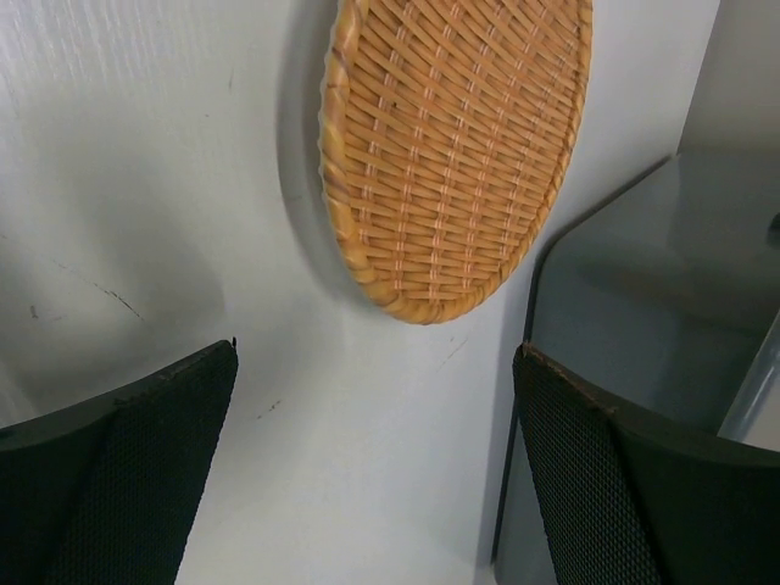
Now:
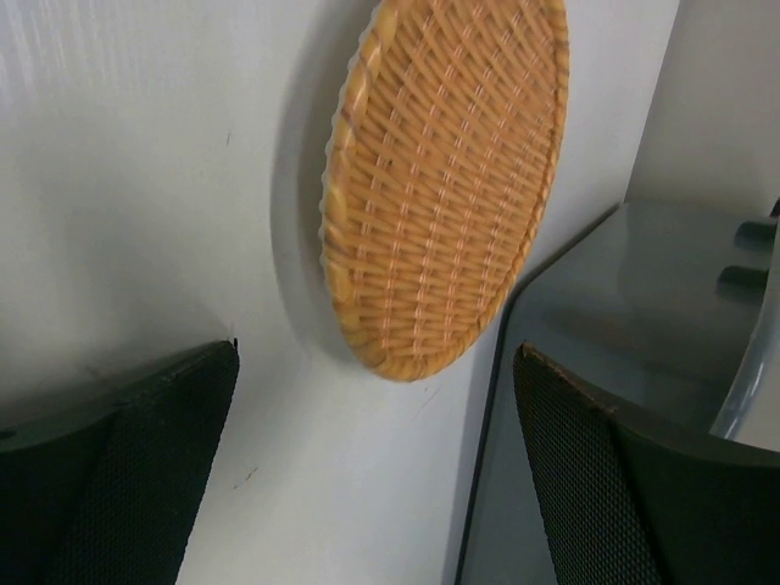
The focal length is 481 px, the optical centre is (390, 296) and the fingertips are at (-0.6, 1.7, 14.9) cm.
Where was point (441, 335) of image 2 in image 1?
[460, 282]
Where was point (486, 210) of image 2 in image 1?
[506, 156]
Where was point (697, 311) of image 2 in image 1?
[746, 260]
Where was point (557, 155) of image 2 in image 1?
[583, 98]
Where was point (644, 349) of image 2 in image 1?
[687, 300]
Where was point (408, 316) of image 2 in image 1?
[423, 260]
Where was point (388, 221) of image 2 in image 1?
[395, 164]
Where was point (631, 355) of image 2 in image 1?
[674, 306]
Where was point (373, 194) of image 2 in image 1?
[377, 136]
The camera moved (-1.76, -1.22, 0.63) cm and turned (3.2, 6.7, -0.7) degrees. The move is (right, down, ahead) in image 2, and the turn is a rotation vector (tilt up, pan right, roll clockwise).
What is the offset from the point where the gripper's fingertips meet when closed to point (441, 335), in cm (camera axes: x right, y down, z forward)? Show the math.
Same point in image 1: (460, 282)
Lens distortion: small
Without the rotation = (460, 282) rotated by (-3.2, -6.7, 0.7) degrees = (403, 309)
Parallax in x = 403 − 441 = -38 px
Pixels from centre = 403 − 390 = 13 px
Depth = (focal length × move right − pixels from centre × move ahead) / parallax = (481 × (-1.76) − 13 × 0.63) / (-38) = (-846.56 − 8.19) / (-38) = -854.75 / (-38) = 22.5 cm
Right of the camera = (x − centre x) × depth / focal length = (441 − 390) × 22.5 / 481 = 2.4 cm
Down from the camera = (y − centre y) × depth / focal length = (335 − 296) × 22.5 / 481 = 1.8 cm
From the fingertips = (right, down, depth) − fingertips = (2.4, 1.8, 22.5) − (-0.6, 1.7, 14.9) = (3.0, 0.1, 7.6) cm
If I closed now, would that point be between the fingertips? no
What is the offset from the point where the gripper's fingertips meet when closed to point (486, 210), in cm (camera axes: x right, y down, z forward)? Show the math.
Same point in image 1: (506, 156)
Lens distortion: small
Without the rotation = (506, 156) rotated by (-3.2, -6.7, 0.7) degrees = (448, 188)
Parallax in x = 448 − 486 = -38 px
Pixels from centre = 448 − 390 = 58 px
Depth = (focal length × move right − pixels from centre × move ahead) / parallax = (481 × (-1.76) − 58 × 0.63) / (-38) = (-846.56 − 36.54) / (-38) = -883.1 / (-38) = 23.2 cm
Right of the camera = (x − centre x) × depth / focal length = (486 − 390) × 23.2 / 481 = 4.6 cm
Down from the camera = (y − centre y) × depth / focal length = (210 − 296) × 23.2 / 481 = -4.1 cm
From the fingertips = (right, down, depth) − fingertips = (4.6, -4.1, 23.2) − (-0.6, 1.7, 14.9) = (5.2, -5.8, 8.3) cm
If I closed now, would that point be between the fingertips? no
